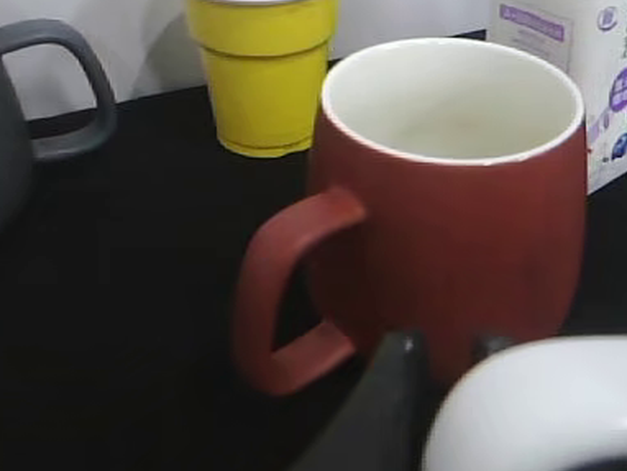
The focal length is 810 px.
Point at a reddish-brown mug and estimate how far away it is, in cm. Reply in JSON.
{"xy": [452, 207], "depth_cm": 20.8}
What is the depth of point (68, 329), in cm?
25.5
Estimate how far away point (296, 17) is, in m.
0.316
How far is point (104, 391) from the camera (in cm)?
23.5
